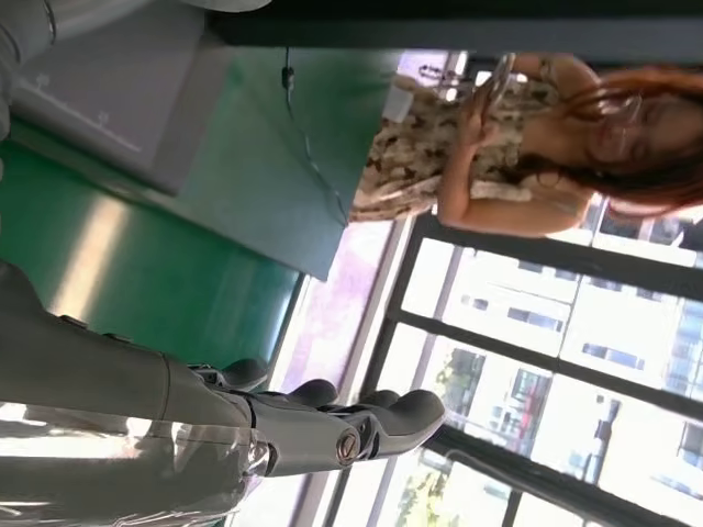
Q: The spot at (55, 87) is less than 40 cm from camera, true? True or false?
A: true
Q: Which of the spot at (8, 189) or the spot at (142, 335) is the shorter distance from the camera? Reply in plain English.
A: That's the spot at (8, 189).
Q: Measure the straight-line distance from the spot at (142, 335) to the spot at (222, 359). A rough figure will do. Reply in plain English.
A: Just about 14 cm.
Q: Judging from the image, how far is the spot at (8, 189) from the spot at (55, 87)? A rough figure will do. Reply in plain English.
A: About 9 cm.
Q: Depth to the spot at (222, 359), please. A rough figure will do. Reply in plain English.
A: Roughly 57 cm from the viewpoint.
